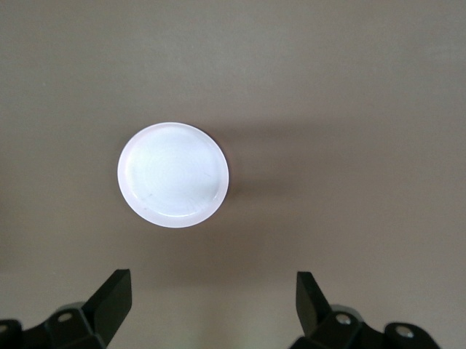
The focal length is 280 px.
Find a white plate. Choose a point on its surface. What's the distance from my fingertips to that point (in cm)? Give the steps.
Where the fingertips would meet: pixel (216, 278), depth ≈ 16.4 cm
White plate: pixel (172, 166), depth ≈ 48.4 cm
Ahead = object depth − fingertip depth = 48.4 − 16.4 = 32.0 cm
Right of the fingertips ≈ -9.7 cm
Down from the fingertips ≈ -7.5 cm
Straight-line distance = √(ahead² + right² + down²) = √(32.0² + (-9.7)² + (-7.5)²) = 34.3 cm
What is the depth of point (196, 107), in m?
0.460
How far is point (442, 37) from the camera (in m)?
0.444
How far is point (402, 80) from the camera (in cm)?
46.0
